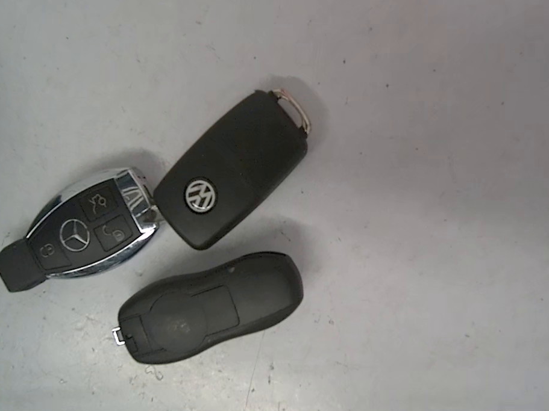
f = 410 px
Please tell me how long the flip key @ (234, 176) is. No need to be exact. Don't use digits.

Seven centimetres

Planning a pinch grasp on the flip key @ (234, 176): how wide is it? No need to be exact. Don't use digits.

Four centimetres

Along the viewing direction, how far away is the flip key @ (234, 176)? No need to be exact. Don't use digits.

Eighteen centimetres

